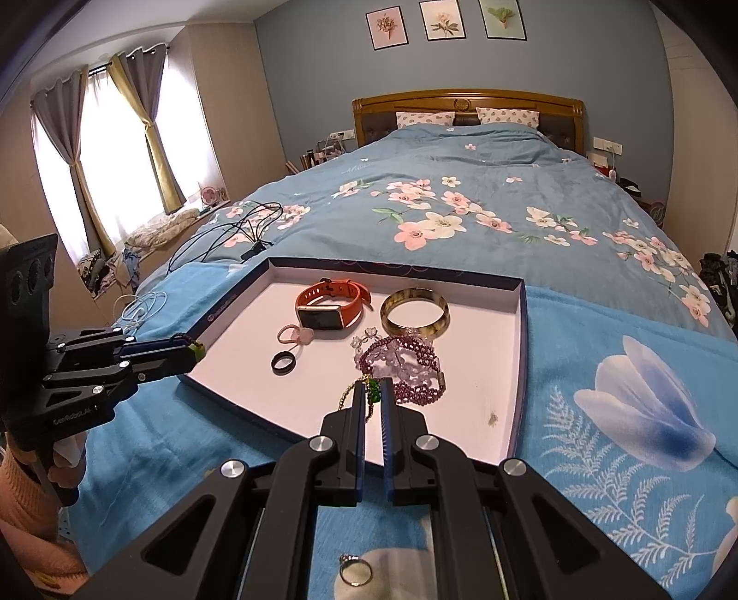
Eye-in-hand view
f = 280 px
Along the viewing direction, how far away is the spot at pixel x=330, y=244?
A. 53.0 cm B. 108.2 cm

A

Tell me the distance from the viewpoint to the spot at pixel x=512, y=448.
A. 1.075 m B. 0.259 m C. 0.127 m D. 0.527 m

C

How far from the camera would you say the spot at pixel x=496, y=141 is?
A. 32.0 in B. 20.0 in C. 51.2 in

C

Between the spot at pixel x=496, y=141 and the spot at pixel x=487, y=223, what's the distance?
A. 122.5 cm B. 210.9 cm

A

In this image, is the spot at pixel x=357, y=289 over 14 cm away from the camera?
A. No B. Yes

B

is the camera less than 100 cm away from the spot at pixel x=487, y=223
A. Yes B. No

A

